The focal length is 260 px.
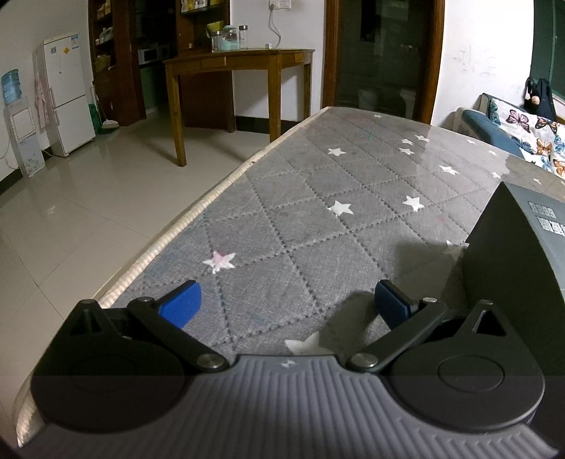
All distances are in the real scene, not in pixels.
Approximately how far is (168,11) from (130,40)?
0.949m

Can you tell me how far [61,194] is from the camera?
1518 mm

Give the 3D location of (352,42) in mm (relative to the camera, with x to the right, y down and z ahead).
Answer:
(697, -1878, 2300)

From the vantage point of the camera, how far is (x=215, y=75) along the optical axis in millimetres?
2145

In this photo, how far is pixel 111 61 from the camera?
96.94 inches

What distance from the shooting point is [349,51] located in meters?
2.386

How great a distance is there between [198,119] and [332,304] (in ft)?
9.030

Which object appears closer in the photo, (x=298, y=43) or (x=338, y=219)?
(x=338, y=219)

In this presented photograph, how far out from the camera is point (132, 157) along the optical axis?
195.6 cm

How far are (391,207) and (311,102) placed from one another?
1973mm

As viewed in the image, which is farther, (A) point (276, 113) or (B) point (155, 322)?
(A) point (276, 113)

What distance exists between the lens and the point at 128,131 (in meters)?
2.586

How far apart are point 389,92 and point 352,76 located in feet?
1.453

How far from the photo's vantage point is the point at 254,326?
0.139 m

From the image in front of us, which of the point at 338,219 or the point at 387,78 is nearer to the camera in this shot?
the point at 338,219

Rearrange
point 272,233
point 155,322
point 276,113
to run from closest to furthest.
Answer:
1. point 155,322
2. point 272,233
3. point 276,113

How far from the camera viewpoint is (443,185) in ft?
0.882

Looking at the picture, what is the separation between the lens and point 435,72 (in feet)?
4.809

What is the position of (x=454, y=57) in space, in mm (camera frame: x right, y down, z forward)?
(1201, -1157, 1342)

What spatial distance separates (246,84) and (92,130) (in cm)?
204.8

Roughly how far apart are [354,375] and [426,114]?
2084mm

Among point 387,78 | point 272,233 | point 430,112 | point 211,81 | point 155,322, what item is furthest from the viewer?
point 387,78

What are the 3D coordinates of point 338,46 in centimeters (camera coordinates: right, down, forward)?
(38.1, -129.3, 164.8)
